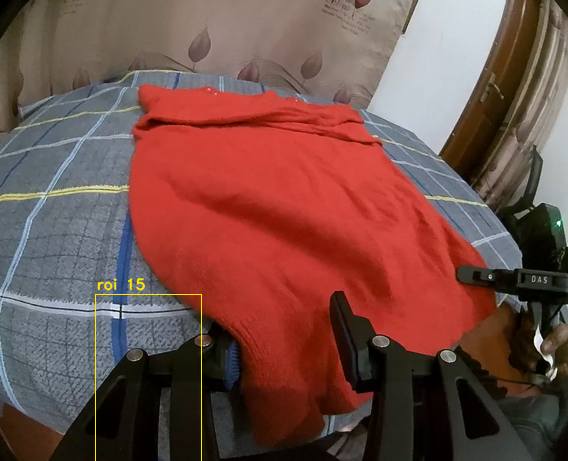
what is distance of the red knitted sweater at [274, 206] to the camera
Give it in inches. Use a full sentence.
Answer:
Along the camera's viewing axis, the red knitted sweater at [274, 206] is 6.4 inches out.
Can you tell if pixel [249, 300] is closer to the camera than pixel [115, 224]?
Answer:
yes
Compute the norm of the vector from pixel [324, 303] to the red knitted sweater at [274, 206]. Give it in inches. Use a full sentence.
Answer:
A straight line from pixel [324, 303] to the red knitted sweater at [274, 206] would be 2.9 inches long.
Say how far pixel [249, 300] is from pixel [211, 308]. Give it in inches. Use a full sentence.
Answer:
The 3D distance between pixel [249, 300] and pixel [211, 308] comes to 0.7 inches.
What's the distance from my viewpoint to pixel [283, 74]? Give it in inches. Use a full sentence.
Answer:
The photo places pixel [283, 74] at a depth of 19.8 inches.
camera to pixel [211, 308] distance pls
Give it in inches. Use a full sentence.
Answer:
The distance from the camera to pixel [211, 308] is 3.8 inches.
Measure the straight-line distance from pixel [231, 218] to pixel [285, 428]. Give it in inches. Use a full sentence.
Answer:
The distance separating pixel [231, 218] and pixel [285, 428] is roughly 5.1 inches.
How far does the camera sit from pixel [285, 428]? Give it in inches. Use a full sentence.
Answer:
The depth of pixel [285, 428] is 3.0 inches.
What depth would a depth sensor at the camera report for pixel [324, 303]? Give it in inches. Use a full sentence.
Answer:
The z-distance from the camera to pixel [324, 303] is 5.0 inches.
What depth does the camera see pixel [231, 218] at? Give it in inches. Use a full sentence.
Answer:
The distance between the lens and pixel [231, 218] is 6.2 inches.
